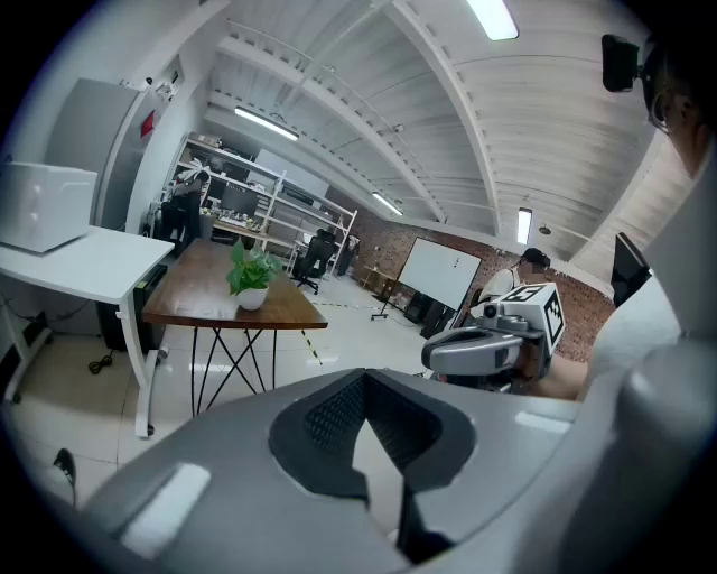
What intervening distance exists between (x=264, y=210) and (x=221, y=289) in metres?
3.128

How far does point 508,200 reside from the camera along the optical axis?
7.209 ft

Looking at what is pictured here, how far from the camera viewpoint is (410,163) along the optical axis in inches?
103.13

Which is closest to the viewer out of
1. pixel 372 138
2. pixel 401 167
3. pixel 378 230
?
pixel 372 138

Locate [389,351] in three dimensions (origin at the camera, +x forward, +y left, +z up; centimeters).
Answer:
(222.8, -37.9, -86.4)

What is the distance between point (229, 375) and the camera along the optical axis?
2.212 feet

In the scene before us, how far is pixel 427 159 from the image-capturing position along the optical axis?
2335 mm

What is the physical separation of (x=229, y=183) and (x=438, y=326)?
15.160 ft

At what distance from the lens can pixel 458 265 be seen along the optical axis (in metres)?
2.413

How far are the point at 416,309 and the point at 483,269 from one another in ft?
6.103

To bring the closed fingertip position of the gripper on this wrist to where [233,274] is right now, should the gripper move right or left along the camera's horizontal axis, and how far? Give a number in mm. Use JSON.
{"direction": "left", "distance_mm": 402}

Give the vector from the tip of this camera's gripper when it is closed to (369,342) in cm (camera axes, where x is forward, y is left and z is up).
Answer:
(213.7, -9.5, -68.4)

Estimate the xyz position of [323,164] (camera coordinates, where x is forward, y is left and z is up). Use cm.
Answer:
(349.5, 91.9, 298.1)

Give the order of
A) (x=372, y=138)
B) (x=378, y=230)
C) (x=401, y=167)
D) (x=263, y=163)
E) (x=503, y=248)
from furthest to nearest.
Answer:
1. (x=378, y=230)
2. (x=263, y=163)
3. (x=503, y=248)
4. (x=401, y=167)
5. (x=372, y=138)

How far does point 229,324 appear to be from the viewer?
0.432 metres

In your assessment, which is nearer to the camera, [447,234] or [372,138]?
[372,138]

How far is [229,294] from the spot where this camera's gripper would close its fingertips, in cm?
64.9

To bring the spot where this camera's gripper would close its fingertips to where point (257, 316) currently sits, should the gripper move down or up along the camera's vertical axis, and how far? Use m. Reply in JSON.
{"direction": "down", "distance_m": 0.040}

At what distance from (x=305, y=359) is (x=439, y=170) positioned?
3.462m

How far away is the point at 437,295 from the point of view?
257.7cm

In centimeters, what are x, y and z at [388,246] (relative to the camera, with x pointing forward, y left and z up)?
(518.1, -83.2, 132.3)

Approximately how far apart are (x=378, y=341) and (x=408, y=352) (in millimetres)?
509

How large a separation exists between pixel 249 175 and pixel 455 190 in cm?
482.1

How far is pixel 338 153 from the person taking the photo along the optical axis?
3092 millimetres

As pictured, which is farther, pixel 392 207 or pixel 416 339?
pixel 392 207

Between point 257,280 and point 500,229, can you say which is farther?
point 500,229

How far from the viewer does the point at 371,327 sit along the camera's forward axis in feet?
9.005
